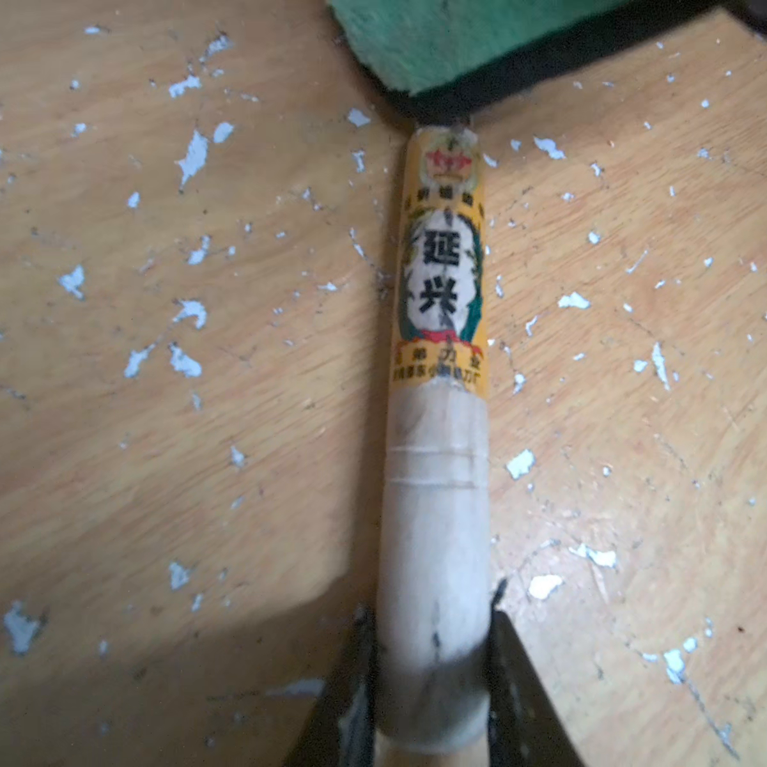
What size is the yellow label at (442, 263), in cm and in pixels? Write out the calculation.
True size ~ 6.3 cm
Opposite edges: (439, 376), (446, 128)
Size in the image = sqrt((446 - 439)**2 + (376 - 128)**2) = 248 px
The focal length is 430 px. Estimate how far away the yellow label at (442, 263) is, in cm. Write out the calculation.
Distance = focal length * true size / size in the image = 430 * 6.3 / 248 = 10.9 cm
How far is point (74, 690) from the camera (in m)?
0.084
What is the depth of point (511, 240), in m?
0.127
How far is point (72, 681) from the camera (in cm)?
8.4
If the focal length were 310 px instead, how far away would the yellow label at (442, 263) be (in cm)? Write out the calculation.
Distance = focal length * true size / size in the image = 310 * 6.3 / 248 = 7.9 cm
